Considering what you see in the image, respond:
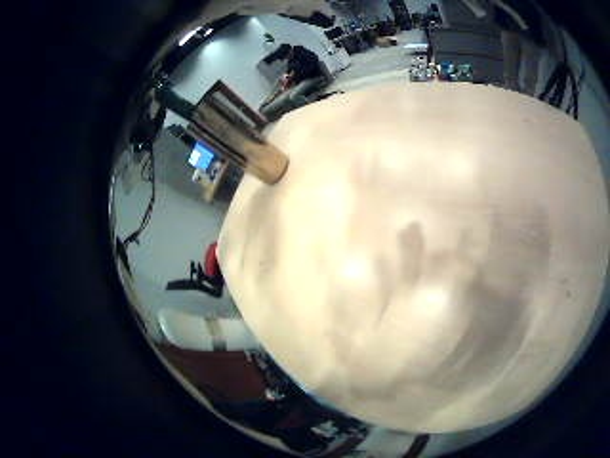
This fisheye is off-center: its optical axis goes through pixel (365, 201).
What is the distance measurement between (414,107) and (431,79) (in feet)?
5.24

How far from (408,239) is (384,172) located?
4.25 inches

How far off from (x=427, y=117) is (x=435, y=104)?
0.05 metres

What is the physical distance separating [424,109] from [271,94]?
17.138 feet

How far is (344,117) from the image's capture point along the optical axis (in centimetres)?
33.3

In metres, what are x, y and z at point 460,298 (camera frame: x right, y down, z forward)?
(0.103, 0.107, 0.121)

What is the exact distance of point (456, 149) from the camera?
189mm

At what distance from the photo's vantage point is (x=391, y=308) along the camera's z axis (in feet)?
0.47

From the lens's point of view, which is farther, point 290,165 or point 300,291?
point 290,165

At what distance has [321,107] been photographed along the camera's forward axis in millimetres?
418

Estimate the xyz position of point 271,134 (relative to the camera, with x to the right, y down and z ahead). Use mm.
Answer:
(-416, -293, 517)

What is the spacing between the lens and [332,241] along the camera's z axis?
8.16 inches

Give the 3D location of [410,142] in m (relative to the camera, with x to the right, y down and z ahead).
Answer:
(0.074, -0.100, 0.225)

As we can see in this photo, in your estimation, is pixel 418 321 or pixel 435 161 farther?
pixel 435 161

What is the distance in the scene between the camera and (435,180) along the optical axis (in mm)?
184

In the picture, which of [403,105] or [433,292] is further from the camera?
[403,105]

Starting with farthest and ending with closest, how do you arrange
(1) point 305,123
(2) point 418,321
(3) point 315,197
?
(1) point 305,123, (3) point 315,197, (2) point 418,321

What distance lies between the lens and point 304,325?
167 mm

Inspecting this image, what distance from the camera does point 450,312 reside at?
0.12 metres

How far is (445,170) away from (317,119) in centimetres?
39.1

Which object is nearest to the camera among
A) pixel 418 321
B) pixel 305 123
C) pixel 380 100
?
pixel 418 321

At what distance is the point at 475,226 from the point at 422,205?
0.07 m

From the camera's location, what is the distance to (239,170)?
5.034 feet
